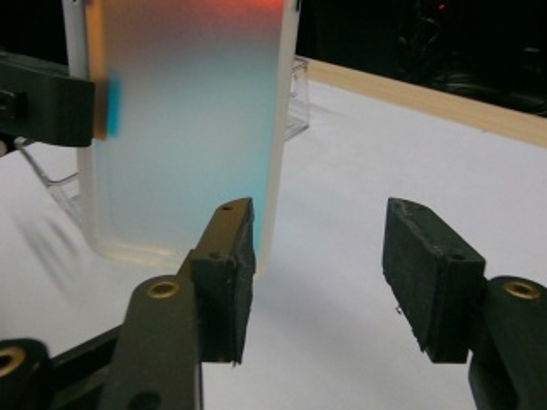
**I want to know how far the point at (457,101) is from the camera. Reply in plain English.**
I'd estimate 44.9 cm.

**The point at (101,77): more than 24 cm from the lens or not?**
No

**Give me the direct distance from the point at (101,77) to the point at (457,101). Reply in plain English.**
About 43.6 cm, straight-line.

